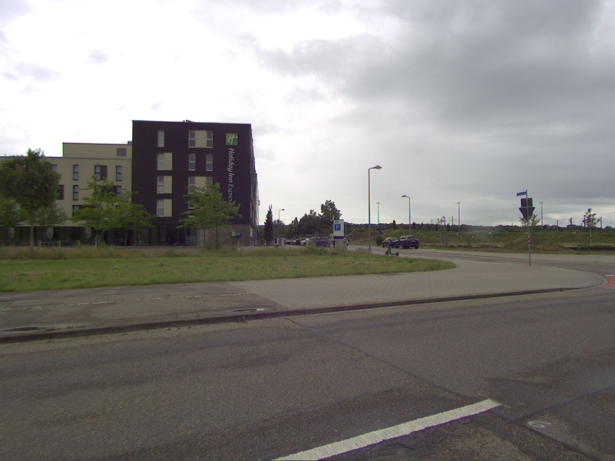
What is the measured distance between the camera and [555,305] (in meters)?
7.59

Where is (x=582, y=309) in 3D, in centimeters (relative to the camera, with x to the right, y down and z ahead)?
(508, 141, 713)

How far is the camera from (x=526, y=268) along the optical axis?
47.2 feet

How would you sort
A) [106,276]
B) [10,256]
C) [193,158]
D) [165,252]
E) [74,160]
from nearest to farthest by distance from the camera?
[106,276] → [10,256] → [165,252] → [193,158] → [74,160]

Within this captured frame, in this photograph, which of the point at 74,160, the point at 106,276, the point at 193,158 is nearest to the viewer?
the point at 106,276

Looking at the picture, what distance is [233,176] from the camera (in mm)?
51206

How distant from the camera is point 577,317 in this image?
6.47 meters

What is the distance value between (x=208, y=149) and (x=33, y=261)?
35.1 metres

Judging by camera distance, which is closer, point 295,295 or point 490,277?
point 295,295

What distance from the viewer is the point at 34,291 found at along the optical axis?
821 centimetres

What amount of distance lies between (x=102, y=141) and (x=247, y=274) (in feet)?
200

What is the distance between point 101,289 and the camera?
27.8ft

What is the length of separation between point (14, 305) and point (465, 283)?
9794 millimetres

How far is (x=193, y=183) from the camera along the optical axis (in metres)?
50.5

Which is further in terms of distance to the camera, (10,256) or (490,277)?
(10,256)

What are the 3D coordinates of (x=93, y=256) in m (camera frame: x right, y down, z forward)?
(-12.05, 1.43, 21.05)

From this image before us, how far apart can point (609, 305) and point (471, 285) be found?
2745mm

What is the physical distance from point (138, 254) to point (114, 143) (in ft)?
153

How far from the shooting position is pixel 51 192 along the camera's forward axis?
68.9 feet

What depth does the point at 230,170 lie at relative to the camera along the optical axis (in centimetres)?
5097

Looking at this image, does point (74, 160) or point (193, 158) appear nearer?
point (193, 158)

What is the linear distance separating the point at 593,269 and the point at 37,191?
1062 inches

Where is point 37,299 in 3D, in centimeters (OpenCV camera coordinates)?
(-513, 127, 706)
